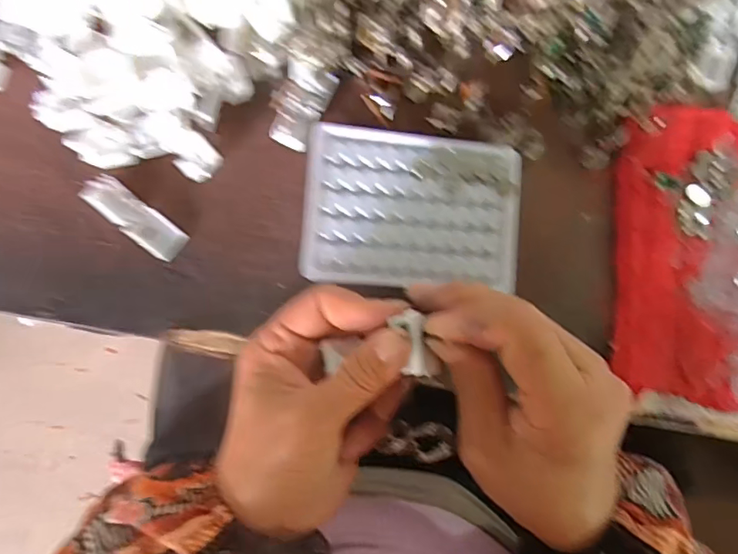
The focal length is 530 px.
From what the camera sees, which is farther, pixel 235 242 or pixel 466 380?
pixel 235 242

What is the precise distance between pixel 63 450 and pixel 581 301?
0.970 metres

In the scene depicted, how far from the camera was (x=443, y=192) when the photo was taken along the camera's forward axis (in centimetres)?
33.1

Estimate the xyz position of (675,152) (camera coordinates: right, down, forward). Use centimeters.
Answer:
(21.2, -8.6, 36.3)

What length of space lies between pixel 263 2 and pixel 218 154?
3.49 inches

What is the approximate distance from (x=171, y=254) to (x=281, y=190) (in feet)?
0.251

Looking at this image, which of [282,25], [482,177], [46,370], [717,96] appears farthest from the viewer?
[46,370]

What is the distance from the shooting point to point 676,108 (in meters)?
0.367

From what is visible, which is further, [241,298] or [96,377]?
[96,377]

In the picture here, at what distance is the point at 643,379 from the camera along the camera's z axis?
1.142 feet

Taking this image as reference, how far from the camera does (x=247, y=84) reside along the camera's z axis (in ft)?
1.057

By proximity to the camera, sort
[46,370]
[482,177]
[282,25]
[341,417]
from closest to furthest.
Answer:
[341,417]
[282,25]
[482,177]
[46,370]

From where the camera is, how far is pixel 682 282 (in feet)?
1.186

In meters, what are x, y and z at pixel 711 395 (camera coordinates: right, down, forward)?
(0.234, 0.081, 0.357)

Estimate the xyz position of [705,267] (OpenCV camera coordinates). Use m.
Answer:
(0.233, -0.007, 0.363)

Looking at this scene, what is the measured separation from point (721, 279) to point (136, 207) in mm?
386

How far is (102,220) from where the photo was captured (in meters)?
0.307

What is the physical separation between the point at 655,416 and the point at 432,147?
233 millimetres

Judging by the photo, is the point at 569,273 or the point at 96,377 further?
the point at 96,377

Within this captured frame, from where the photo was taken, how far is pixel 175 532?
223 millimetres

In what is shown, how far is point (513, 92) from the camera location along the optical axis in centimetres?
35.1

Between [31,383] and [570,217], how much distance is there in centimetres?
96.4

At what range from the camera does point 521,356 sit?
198mm
